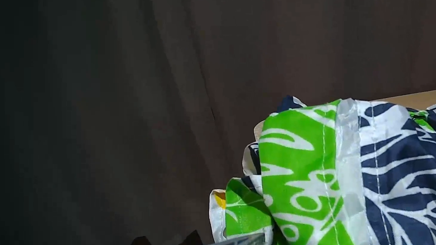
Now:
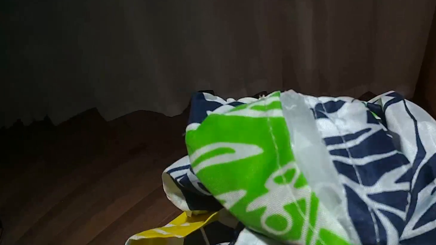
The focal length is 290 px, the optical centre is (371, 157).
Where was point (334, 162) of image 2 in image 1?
moved
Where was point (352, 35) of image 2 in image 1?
hidden
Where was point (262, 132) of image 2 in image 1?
moved
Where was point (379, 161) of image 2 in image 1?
moved
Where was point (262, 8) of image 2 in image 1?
[177, 169]
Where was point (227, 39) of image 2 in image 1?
[151, 197]
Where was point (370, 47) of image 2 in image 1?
hidden
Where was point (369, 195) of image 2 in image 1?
moved
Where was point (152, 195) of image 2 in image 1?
out of view
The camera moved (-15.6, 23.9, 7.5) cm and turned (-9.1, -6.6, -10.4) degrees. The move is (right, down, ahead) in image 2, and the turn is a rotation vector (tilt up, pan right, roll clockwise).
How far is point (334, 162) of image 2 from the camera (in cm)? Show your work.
In image 1: it moved, so can't triangulate
Depth by eye ≈ 10.9 cm
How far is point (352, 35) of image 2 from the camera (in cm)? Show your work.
In image 1: hidden, so can't triangulate
Depth by eye ≈ 93.2 cm
